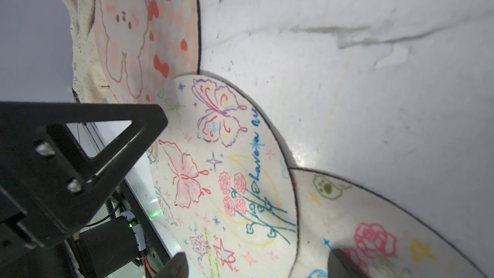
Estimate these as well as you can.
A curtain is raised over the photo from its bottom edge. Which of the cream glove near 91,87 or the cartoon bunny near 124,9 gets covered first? the cream glove
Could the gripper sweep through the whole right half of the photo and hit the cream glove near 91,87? no
